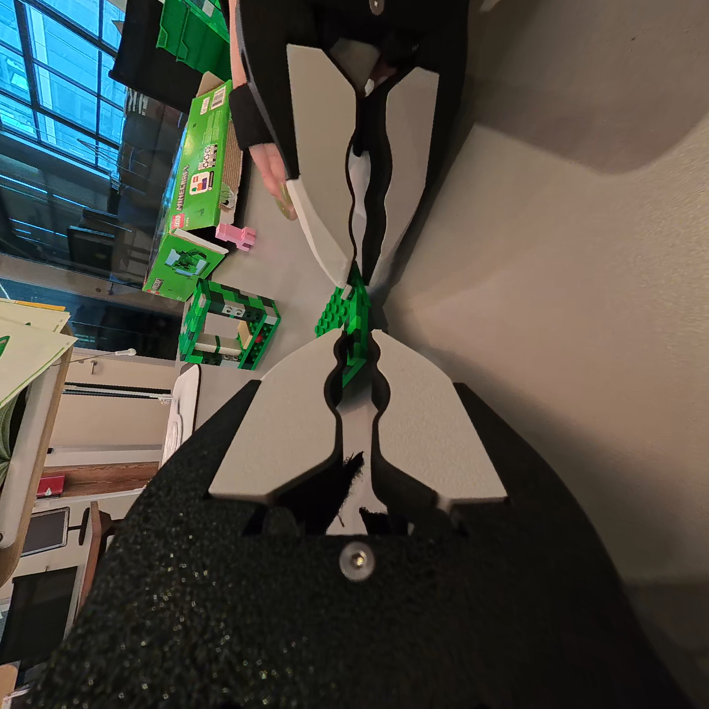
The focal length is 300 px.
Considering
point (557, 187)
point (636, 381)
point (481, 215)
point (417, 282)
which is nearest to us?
point (636, 381)

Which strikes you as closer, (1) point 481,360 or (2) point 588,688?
(2) point 588,688

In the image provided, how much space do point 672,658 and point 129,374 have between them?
410.7cm

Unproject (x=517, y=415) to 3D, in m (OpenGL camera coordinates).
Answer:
(0.058, -0.022, -0.105)

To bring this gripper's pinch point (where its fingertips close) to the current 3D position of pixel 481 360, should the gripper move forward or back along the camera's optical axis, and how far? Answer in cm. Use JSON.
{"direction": "back", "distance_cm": 2.6}

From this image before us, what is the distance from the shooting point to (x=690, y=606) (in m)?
0.07

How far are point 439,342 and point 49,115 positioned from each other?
581.8cm

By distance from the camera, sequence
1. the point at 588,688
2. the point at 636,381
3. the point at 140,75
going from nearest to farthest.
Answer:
the point at 588,688 → the point at 636,381 → the point at 140,75

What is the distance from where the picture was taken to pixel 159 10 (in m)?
1.17

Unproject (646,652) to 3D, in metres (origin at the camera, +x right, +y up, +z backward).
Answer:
(0.043, -0.043, -0.043)

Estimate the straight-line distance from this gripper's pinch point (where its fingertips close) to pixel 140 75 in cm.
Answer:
168.6

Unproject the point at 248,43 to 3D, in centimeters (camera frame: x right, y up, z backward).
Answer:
(-3.5, 10.3, -9.8)

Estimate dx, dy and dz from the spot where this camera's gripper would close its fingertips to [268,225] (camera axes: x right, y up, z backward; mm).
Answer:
(-95, 133, -184)

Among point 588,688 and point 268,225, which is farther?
point 268,225

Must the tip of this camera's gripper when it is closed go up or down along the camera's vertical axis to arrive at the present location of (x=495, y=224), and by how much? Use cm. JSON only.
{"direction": "up", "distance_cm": 4.5}

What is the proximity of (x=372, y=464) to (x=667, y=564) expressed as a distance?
0.252 feet

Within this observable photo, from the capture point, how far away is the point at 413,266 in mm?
154

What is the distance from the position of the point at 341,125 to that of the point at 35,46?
5.46 m

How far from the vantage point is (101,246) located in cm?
394.2

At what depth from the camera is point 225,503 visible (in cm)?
6.2

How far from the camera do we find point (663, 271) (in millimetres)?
83

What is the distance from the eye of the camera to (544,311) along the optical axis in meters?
0.10

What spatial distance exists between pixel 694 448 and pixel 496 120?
140mm

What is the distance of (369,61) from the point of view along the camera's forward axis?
126 mm

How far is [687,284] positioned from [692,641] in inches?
3.38

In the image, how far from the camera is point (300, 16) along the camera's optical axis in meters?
0.10

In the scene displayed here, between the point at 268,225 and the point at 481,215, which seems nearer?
the point at 481,215
